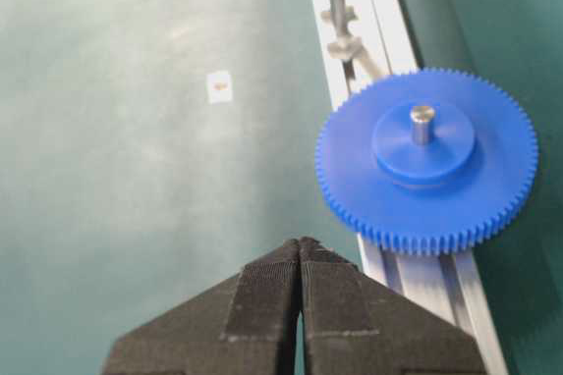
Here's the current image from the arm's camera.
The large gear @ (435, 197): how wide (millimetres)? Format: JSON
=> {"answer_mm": 116}
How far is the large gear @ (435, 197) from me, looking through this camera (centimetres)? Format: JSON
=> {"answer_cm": 33.0}
